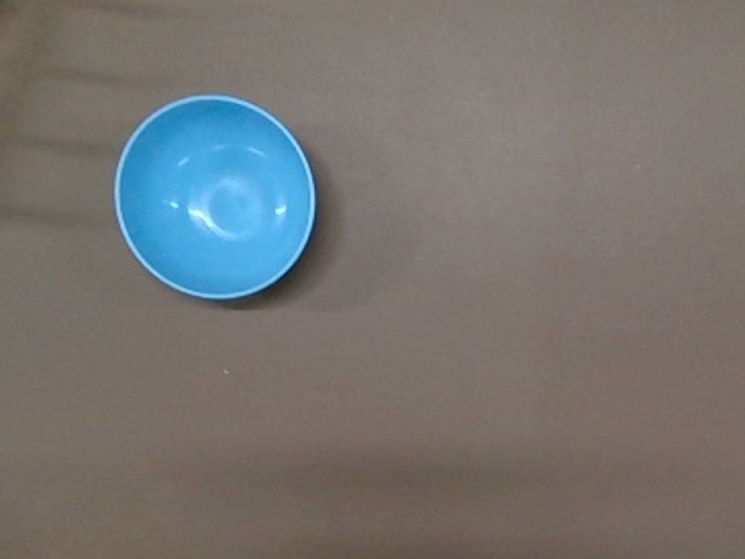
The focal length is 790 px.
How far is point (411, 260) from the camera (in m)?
0.59
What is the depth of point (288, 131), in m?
0.52
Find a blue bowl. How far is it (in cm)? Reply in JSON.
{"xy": [215, 196], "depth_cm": 56.5}
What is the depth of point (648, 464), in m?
0.62
